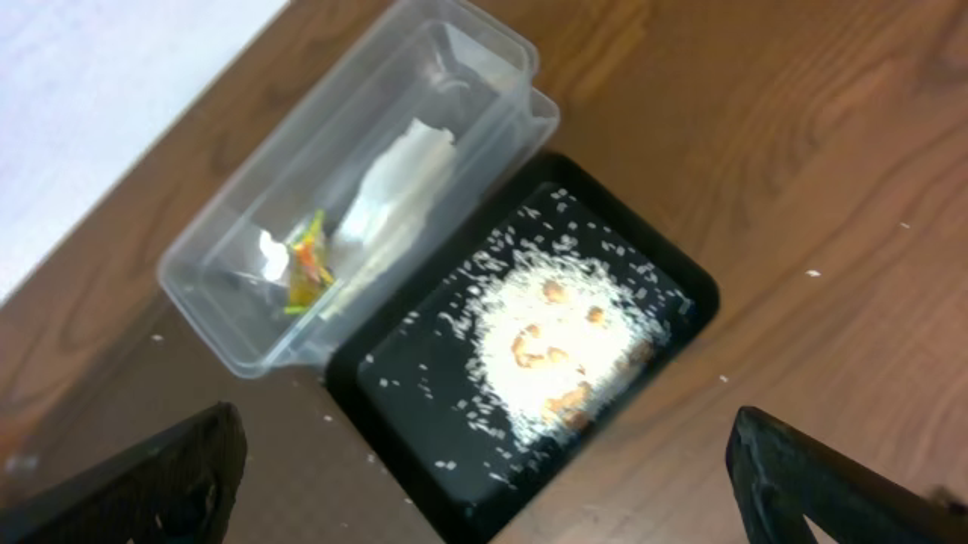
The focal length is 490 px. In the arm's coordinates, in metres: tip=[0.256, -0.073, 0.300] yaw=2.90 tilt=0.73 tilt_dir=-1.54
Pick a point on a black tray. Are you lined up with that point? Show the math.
Black tray: pixel (398, 383)
Where the gripper would land if it went straight down: (570, 415)
Offset right in the picture ≈ -0.144 m
Offset up in the picture ≈ 0.024 m
Picture right, in the arm's axes = (cos(yaw), sin(yaw)) = (cos(2.90), sin(2.90)) = (-0.971, 0.239)
Picture up, in the arm's axes = (-sin(yaw), cos(yaw)) = (-0.239, -0.971)
Move = offset right × picture right + offset up × picture up = -0.144 × (-0.971, 0.239) + 0.024 × (-0.239, -0.971) = (0.134, -0.058) m
Target = tip + move = (0.256, -0.073) + (0.134, -0.058) = (0.390, -0.131) m
Length of the move = √(0.134² + (-0.058)²) = 0.146 m
Lined up (within 0.02 m)? 0.146 ≥ 0.02, so no
